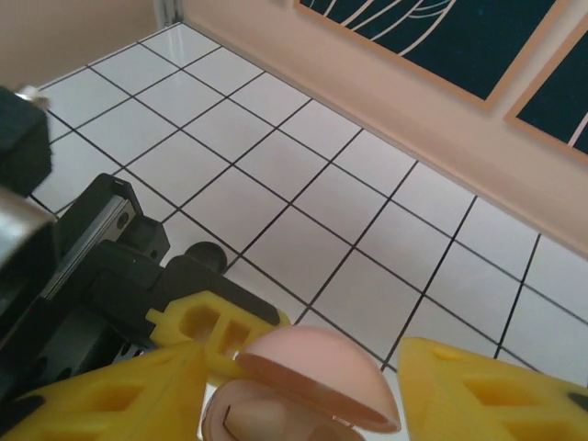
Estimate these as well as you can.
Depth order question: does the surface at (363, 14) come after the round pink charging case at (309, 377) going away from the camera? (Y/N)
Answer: Y
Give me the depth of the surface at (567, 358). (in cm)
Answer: 41.4
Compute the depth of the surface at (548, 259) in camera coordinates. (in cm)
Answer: 48.9
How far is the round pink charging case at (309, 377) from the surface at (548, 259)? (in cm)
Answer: 52.5
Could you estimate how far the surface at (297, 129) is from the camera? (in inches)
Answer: 22.0
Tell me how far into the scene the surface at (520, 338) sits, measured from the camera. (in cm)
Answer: 42.0
